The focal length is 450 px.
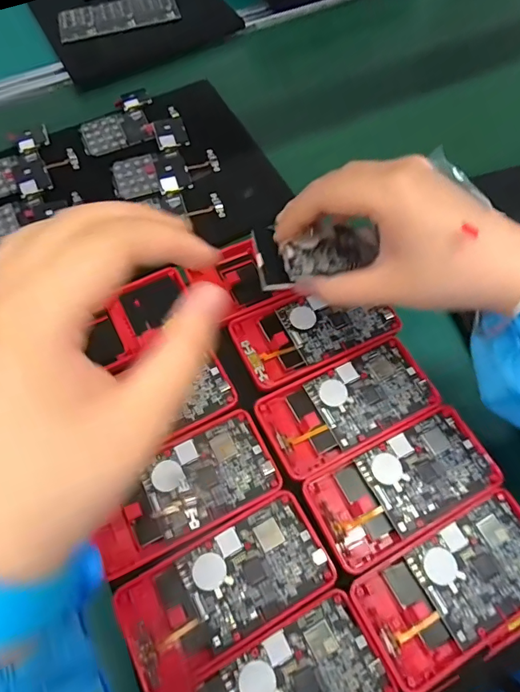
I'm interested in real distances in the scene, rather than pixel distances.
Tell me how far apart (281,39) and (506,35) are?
50.7cm

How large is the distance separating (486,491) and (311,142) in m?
0.86

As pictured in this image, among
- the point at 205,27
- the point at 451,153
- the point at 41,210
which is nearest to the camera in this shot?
the point at 41,210

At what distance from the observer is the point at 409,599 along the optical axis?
0.26 m

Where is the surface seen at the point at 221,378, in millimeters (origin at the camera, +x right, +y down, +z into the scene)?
(-27, 23, 322)

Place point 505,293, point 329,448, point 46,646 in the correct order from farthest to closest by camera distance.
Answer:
point 329,448 > point 505,293 > point 46,646

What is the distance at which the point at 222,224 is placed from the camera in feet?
1.54

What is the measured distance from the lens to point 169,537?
279mm

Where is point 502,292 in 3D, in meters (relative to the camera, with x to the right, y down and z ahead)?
(0.122, -0.027, 0.221)

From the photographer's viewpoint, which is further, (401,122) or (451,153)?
(451,153)

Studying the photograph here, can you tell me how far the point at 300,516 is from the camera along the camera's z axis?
27.7cm

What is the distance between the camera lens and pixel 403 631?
0.25 meters

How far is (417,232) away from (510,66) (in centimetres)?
108.2

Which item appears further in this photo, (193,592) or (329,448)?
(329,448)

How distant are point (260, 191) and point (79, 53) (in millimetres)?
359

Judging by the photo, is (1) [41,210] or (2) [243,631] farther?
(1) [41,210]

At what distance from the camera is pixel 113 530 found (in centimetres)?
28.5

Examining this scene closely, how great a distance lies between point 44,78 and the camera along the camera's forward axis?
636 millimetres

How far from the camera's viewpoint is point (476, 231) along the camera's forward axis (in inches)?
8.35

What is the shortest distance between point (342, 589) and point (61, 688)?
0.518ft

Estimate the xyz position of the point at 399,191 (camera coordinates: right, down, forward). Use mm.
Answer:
(69, -76, 220)

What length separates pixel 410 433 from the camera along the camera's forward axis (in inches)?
11.82

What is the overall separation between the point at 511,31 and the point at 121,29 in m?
0.81
